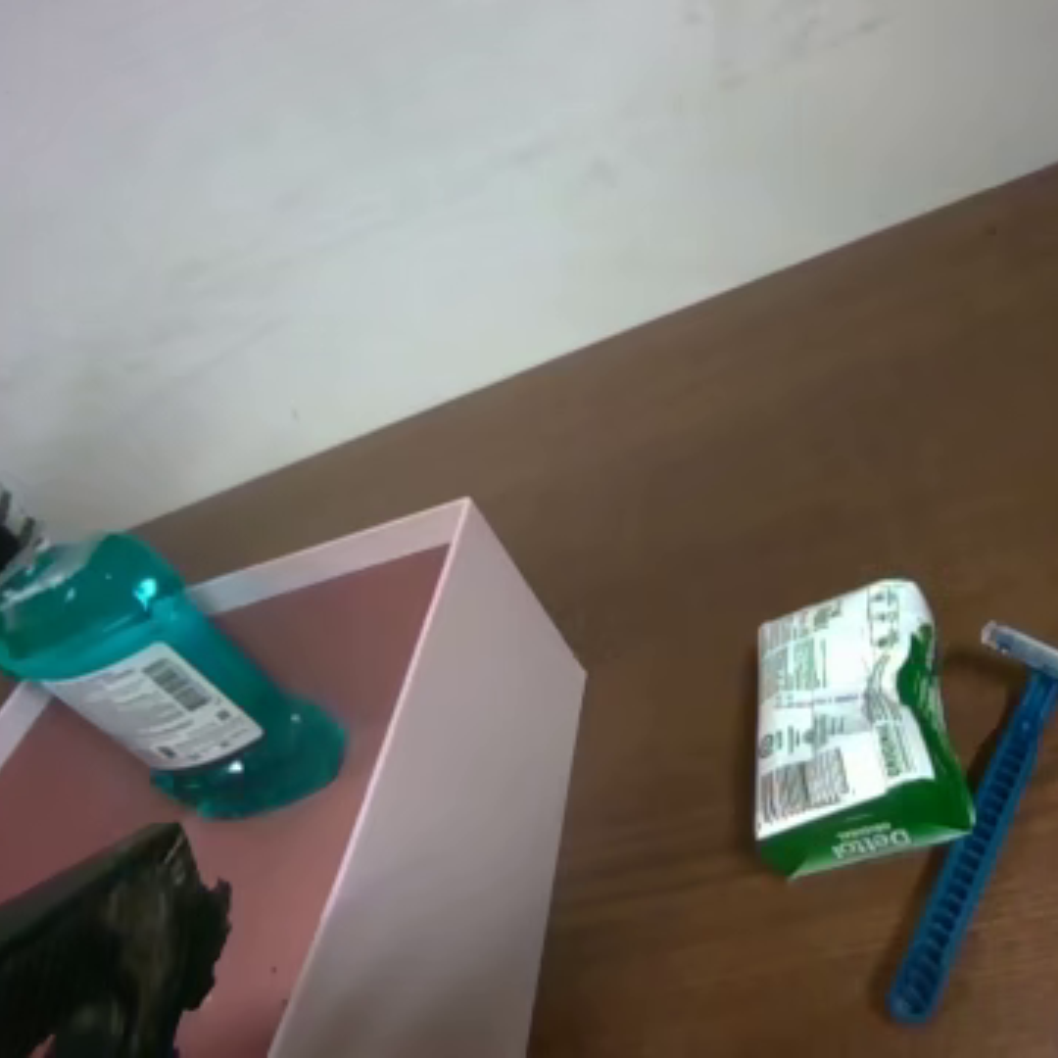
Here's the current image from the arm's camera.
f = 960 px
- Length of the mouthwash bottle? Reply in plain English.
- The span of the mouthwash bottle along its longest direction is 13.6 centimetres.
